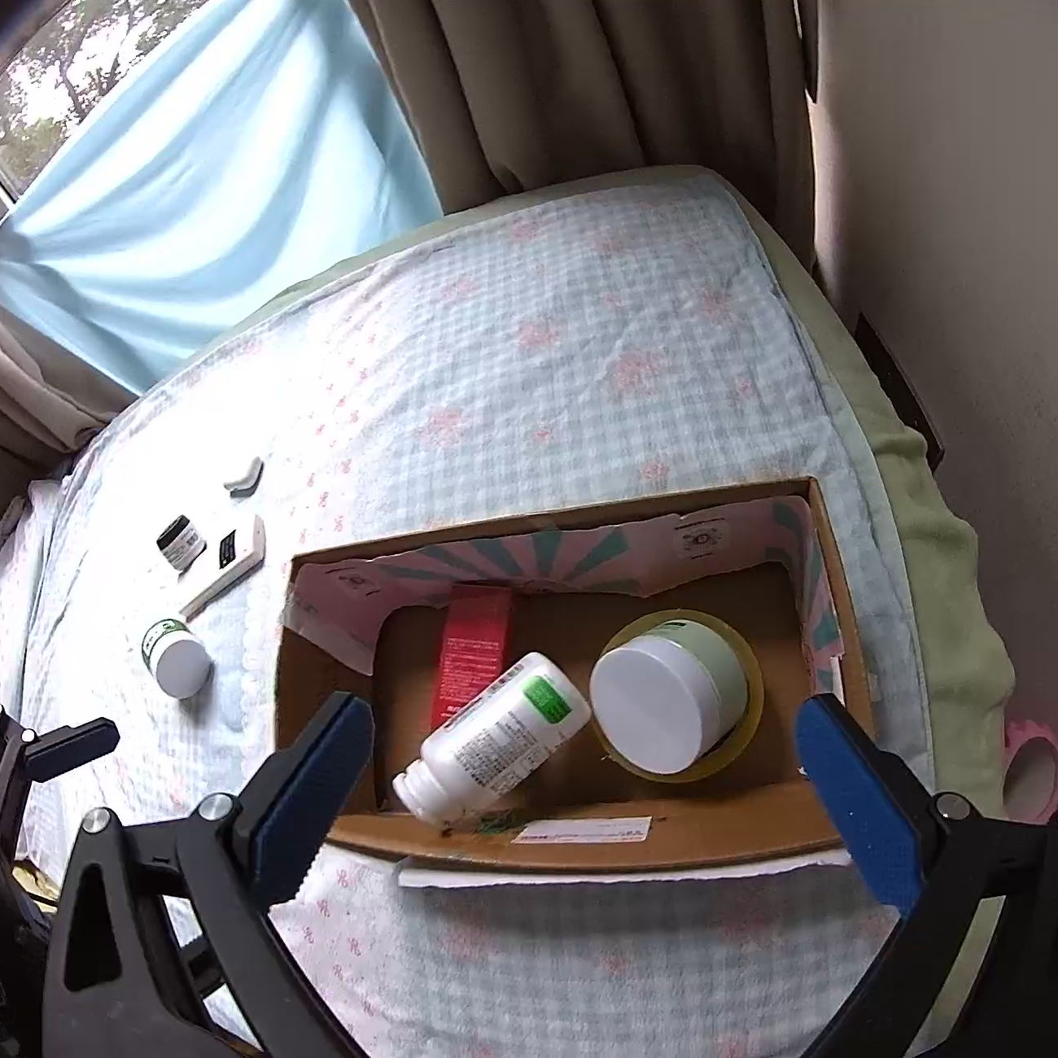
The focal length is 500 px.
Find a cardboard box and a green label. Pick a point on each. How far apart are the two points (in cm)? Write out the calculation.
Cardboard box: pixel (744, 835), depth ≈ 18.7 cm
Green label: pixel (548, 699), depth ≈ 24.0 cm
Offset across the image ≈ 10.2 cm
Depth offset = 24.0 - 18.7 = 5.3 cm
Straight-line distance = sqrt(offset across the image^2 + depth offset^2) = sqrt(10.2^2 + 5.3^2) = 11.5 cm
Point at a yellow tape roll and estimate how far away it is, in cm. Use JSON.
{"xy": [746, 731], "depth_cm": 23.3}
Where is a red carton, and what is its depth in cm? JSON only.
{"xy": [475, 644], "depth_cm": 29.6}
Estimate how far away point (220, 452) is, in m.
0.519
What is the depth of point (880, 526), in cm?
29.2
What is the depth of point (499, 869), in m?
0.195
